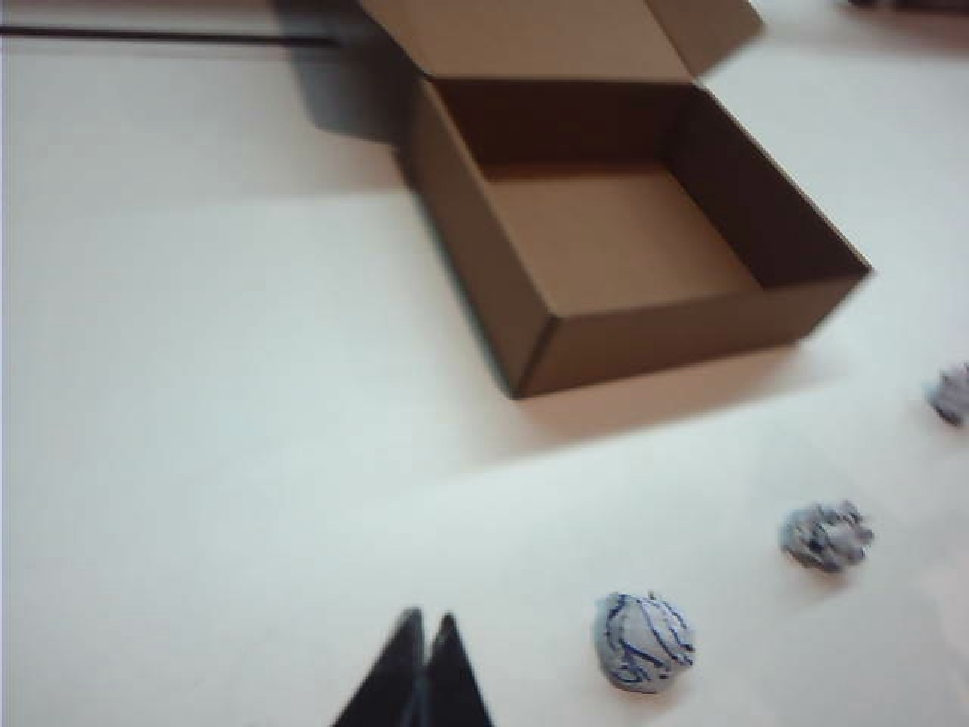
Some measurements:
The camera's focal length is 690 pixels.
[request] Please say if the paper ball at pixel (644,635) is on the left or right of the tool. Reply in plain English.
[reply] Right for the paper ball at pixel (644,635).
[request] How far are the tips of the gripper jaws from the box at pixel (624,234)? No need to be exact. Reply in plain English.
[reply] I'd put it at 0.39 meters.
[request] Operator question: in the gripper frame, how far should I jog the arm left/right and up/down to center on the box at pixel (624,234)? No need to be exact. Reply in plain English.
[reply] Move 0.09 meters right and 0.06 meters down.
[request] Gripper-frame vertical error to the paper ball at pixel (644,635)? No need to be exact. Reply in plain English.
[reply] It's 0.13 meters down.
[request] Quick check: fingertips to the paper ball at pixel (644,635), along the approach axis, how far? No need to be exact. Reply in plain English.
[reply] Something like 0.11 meters.
